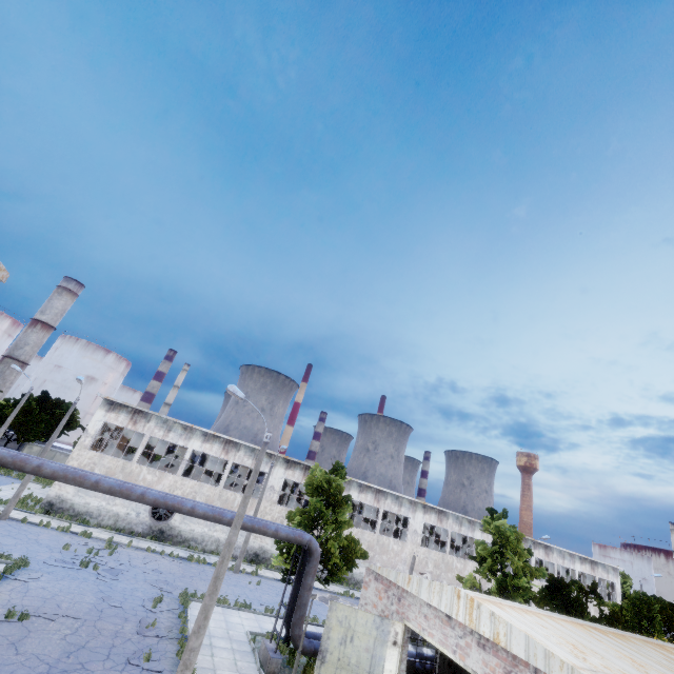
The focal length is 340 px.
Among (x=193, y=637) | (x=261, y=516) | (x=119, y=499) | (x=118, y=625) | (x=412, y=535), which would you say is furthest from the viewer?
(x=412, y=535)

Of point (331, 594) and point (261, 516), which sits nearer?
point (331, 594)

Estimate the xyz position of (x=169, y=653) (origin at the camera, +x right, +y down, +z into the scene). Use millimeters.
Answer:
(-6850, 12905, 13742)

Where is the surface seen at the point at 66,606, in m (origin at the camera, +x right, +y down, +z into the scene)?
(-11.97, 11.93, 14.94)

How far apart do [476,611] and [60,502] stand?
109ft

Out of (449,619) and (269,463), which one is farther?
(269,463)

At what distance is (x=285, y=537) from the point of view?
53.7 ft

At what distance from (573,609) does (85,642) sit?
94.4 ft

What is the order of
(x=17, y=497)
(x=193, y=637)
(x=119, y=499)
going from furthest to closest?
(x=119, y=499)
(x=17, y=497)
(x=193, y=637)

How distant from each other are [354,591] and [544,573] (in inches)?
759

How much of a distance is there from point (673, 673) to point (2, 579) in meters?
25.5

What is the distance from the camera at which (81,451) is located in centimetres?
2966

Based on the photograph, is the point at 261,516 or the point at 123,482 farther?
the point at 261,516

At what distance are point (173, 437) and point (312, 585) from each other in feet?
73.0

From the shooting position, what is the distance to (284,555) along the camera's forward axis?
720 inches

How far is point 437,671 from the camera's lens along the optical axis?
15227 millimetres

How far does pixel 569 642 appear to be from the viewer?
886cm

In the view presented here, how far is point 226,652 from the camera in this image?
597 inches

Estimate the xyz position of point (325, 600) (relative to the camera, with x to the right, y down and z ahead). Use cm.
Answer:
(-91, 2163, 2762)

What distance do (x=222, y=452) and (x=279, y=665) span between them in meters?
21.5

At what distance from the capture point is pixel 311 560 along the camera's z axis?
16531 millimetres

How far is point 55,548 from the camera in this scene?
834 inches

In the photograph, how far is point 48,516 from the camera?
1064 inches
